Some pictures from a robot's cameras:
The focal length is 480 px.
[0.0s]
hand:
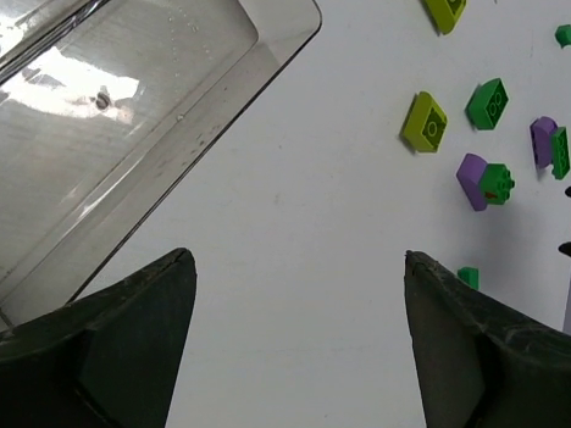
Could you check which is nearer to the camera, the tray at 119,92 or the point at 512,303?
tray at 119,92
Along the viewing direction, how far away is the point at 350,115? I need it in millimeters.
385
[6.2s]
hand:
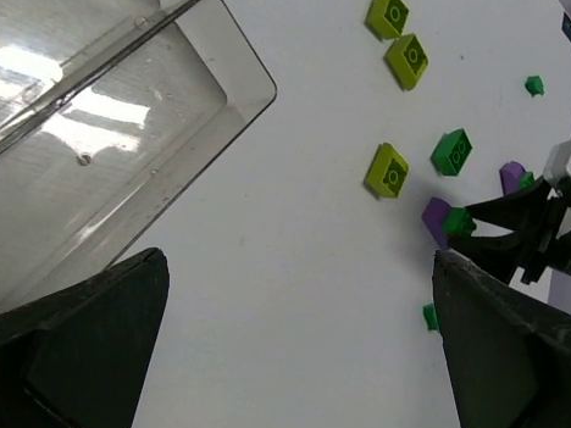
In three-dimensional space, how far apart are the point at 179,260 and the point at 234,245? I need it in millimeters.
49
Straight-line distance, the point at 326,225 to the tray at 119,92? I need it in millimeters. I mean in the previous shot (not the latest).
184
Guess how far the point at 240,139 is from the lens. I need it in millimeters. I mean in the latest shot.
380
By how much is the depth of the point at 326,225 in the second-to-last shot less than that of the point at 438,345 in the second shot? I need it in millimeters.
202
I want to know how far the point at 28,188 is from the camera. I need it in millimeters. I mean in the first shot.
242
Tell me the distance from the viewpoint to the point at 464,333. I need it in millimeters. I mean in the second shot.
115
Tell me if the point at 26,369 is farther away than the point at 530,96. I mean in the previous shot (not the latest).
Nope
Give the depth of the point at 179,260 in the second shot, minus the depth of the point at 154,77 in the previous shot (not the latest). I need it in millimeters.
77
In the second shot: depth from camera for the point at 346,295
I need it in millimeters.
470
